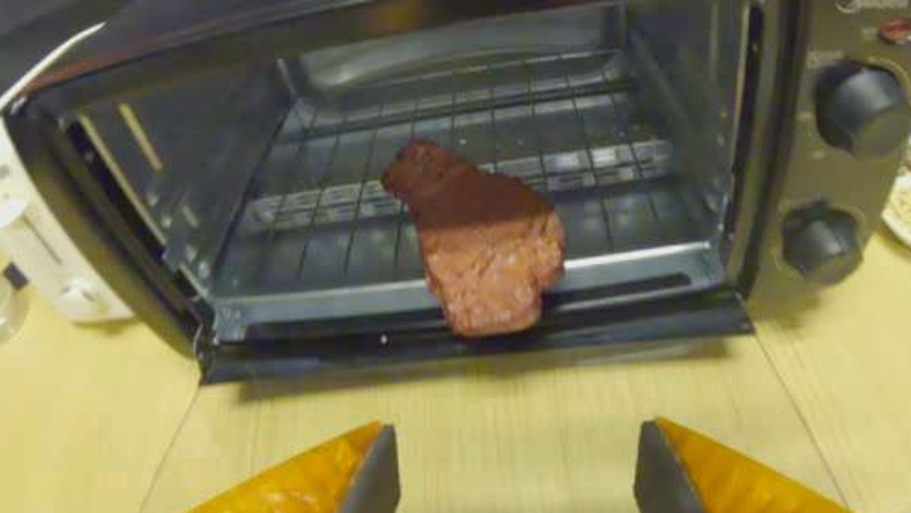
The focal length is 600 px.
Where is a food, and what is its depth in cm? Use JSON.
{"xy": [478, 238], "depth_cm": 24.1}
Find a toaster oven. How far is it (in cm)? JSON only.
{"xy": [511, 137], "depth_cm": 35.4}
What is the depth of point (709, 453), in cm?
12.3
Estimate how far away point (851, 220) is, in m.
0.219
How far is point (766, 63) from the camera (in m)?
0.178
